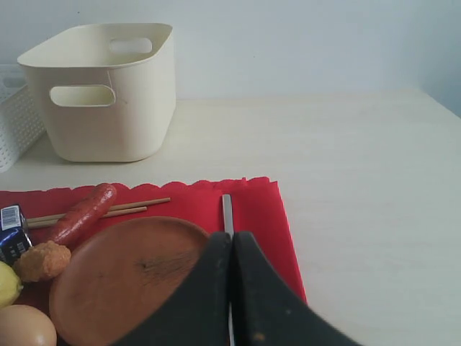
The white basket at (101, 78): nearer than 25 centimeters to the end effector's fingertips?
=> No
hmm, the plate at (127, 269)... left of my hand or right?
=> Left
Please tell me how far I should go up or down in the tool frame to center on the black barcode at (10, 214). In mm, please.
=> Down 94 millimeters
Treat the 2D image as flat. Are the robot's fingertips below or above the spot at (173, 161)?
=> Below
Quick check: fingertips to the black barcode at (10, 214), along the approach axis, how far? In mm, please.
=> 201 millimeters
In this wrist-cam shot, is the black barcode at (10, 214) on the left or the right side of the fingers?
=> Left
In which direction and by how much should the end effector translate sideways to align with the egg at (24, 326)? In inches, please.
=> Left 5.3 inches
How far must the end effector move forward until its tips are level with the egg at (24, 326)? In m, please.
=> 0.084 meters
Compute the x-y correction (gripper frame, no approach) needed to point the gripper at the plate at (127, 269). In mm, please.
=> Left 94 millimeters, down 140 millimeters
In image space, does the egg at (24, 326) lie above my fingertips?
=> No
